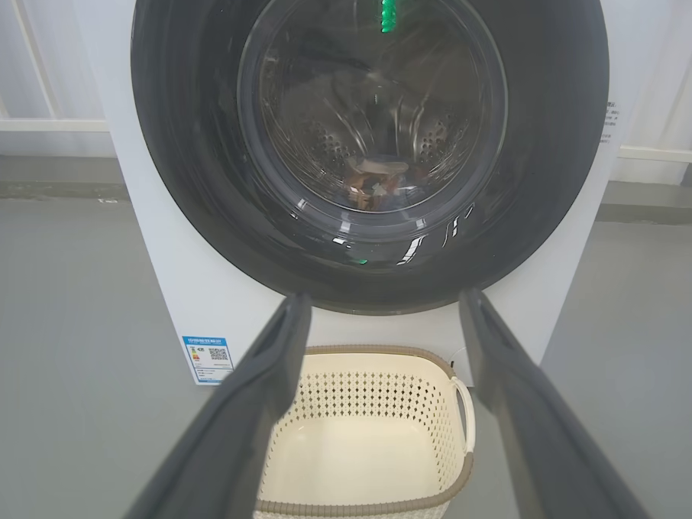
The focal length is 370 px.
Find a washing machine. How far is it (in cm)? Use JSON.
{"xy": [444, 196], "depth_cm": 46.5}
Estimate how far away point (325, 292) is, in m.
0.468
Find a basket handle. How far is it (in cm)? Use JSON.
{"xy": [454, 380], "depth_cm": 49.0}
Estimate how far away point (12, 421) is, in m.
0.533
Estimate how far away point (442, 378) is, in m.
0.518
